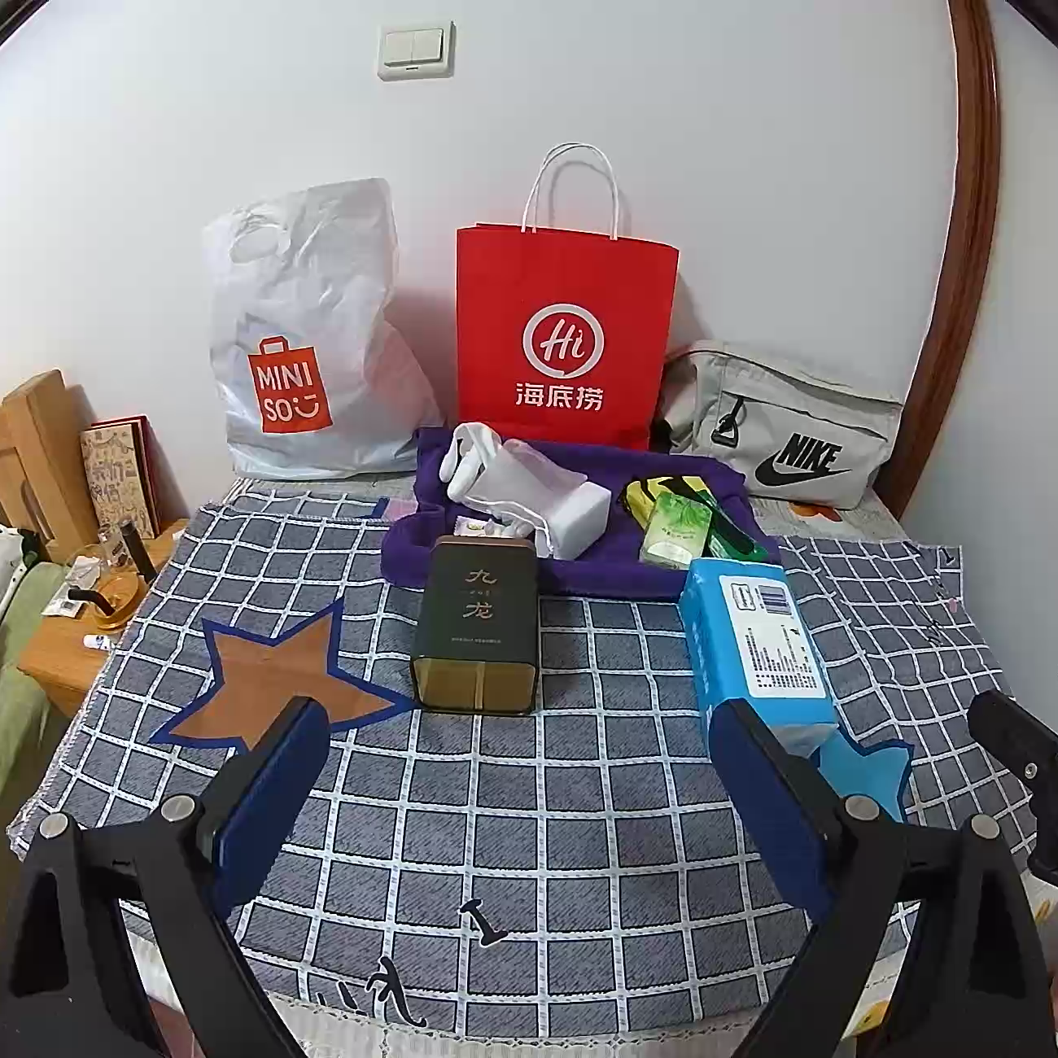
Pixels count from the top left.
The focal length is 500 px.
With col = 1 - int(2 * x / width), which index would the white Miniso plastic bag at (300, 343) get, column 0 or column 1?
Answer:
column 1
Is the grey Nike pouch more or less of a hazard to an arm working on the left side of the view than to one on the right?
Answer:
less
